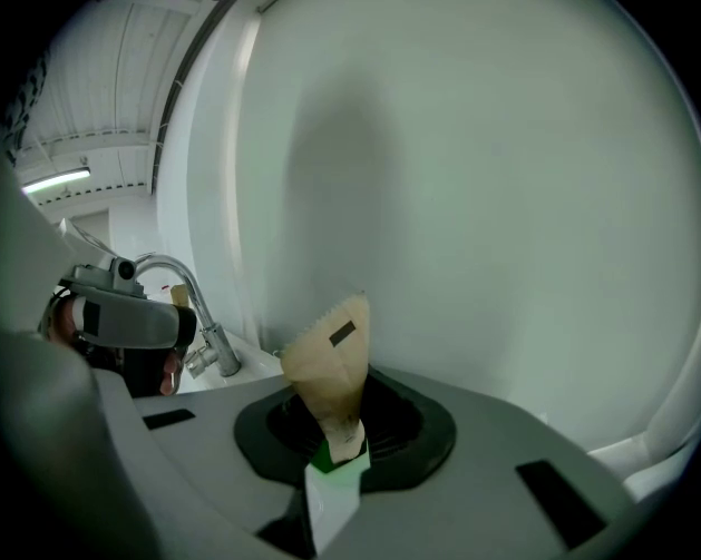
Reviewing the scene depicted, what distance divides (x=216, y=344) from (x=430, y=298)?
0.39 m

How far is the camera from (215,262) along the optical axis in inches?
17.93

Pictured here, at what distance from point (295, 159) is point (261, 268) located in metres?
0.31

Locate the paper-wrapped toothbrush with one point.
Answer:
(329, 369)

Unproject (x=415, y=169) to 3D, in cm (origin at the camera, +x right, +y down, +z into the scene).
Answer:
(9.8, -16.8, 22.0)

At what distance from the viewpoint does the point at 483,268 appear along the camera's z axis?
20.9cm

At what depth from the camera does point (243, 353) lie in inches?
12.15

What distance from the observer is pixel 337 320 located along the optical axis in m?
0.07

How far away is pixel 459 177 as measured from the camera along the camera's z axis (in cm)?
19.4

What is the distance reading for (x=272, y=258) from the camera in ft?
1.40

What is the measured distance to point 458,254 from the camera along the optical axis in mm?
222

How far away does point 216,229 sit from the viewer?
448mm

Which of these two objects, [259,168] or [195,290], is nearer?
[195,290]

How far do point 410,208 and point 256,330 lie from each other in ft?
2.02

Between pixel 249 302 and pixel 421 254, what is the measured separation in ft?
1.88

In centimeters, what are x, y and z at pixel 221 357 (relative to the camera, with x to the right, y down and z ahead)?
(-24.9, 15.1, 26.0)

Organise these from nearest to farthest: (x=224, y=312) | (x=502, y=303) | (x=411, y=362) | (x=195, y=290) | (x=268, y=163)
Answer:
(x=502, y=303) → (x=195, y=290) → (x=411, y=362) → (x=268, y=163) → (x=224, y=312)

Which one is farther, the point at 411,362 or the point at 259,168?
the point at 259,168
